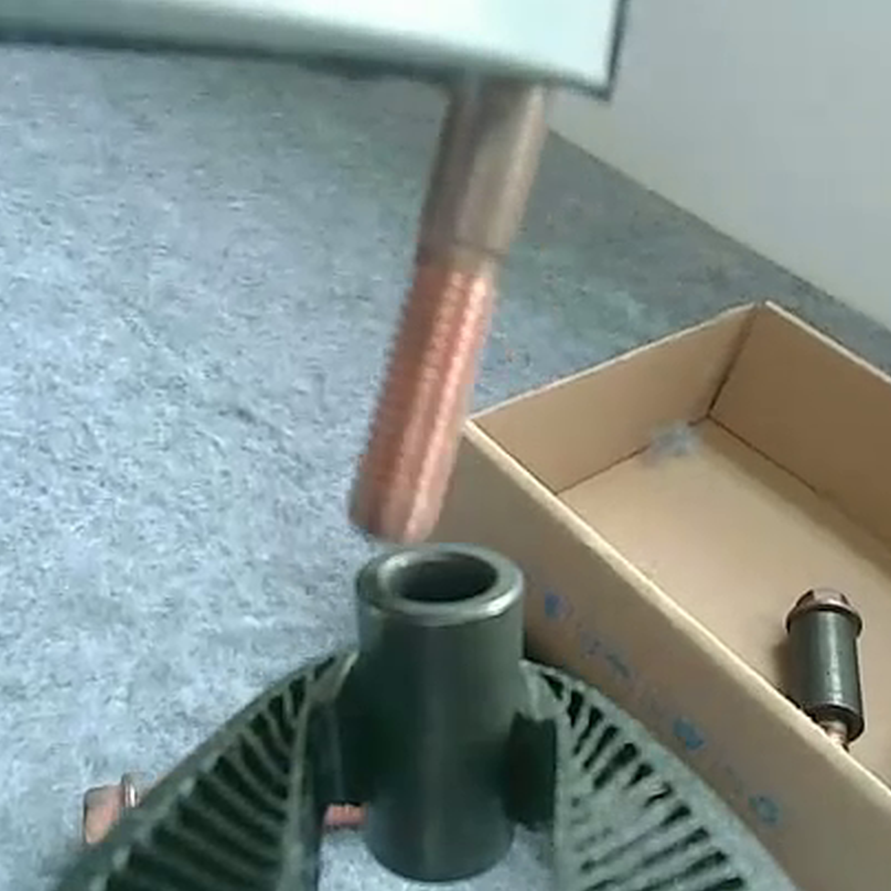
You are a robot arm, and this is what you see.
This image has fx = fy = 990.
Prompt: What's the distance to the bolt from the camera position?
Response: Roughly 0.091 metres

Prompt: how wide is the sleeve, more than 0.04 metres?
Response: No

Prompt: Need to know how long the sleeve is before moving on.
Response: Roughly 0.038 metres

